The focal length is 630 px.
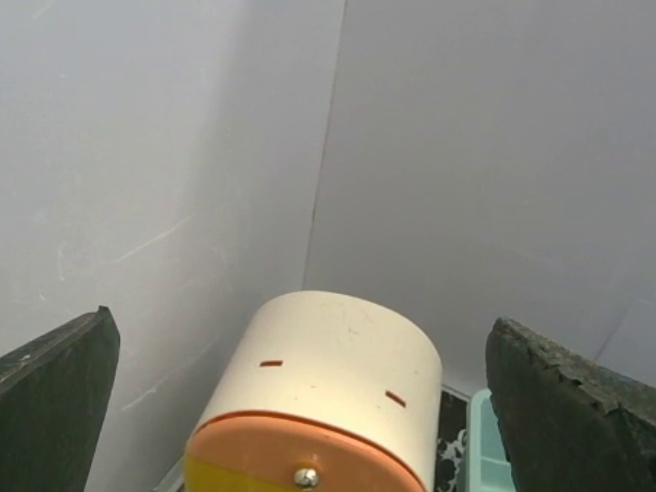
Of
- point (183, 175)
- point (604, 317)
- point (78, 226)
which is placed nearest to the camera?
point (78, 226)

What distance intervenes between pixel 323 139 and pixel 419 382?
35.3cm

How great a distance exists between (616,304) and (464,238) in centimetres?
19.2

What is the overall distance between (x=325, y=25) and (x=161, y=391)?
434mm

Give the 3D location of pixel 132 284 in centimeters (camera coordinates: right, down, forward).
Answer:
(-17.1, 3.3, 54.1)

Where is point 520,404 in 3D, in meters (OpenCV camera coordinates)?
(0.039, 0.032, 0.127)

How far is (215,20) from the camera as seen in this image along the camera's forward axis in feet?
1.644

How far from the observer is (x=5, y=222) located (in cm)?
38.7

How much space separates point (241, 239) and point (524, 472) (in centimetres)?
59.7

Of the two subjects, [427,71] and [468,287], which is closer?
[427,71]

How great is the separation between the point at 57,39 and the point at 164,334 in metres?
0.337

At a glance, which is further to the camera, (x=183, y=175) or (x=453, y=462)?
(x=453, y=462)

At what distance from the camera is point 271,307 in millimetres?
645

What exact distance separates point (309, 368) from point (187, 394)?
0.247 m

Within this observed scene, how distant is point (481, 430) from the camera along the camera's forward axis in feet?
2.348

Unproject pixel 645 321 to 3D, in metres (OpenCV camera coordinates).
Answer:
(0.368, 0.088, 0.735)

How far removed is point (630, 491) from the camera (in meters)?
0.084

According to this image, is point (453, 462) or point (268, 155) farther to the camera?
point (453, 462)

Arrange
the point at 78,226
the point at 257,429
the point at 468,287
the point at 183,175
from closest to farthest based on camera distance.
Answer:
the point at 78,226
the point at 257,429
the point at 183,175
the point at 468,287

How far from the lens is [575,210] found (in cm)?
70.9

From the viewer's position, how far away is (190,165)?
551 millimetres

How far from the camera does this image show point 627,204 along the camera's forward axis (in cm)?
68.1

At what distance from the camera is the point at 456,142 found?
734 millimetres
